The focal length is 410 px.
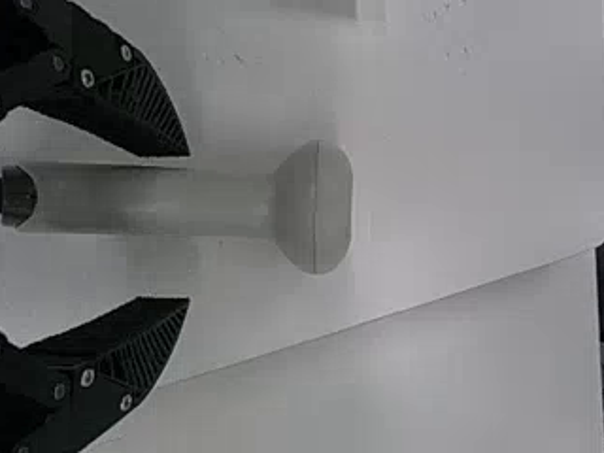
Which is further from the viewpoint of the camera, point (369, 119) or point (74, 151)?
point (369, 119)

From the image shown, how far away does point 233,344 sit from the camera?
0.789ft

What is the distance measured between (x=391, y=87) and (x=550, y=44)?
18.3 cm

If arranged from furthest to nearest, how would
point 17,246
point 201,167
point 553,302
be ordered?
point 553,302
point 201,167
point 17,246

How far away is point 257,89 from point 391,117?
0.097 metres

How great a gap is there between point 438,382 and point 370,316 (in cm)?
13.7

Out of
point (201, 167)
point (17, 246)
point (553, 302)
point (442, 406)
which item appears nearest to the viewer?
point (17, 246)

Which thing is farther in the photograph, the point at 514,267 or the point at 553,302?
the point at 553,302

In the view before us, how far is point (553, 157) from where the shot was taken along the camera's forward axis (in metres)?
0.356

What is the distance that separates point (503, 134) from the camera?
326 millimetres

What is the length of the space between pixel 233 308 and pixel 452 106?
0.215m

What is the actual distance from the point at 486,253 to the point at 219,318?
0.216m

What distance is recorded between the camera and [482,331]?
0.386 m

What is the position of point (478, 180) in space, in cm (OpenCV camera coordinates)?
(13.9, -3.7, 31.7)

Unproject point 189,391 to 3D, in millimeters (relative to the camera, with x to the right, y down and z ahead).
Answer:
(-72, 107, 269)

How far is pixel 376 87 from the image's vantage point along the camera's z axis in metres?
0.273

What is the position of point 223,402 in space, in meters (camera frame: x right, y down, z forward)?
(-0.052, 0.119, 0.278)

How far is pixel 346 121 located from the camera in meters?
0.264

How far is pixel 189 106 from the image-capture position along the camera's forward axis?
0.734ft

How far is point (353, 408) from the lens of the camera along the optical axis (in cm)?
32.4

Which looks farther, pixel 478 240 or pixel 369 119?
pixel 478 240

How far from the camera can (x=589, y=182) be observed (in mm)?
380

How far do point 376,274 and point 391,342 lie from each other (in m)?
0.090
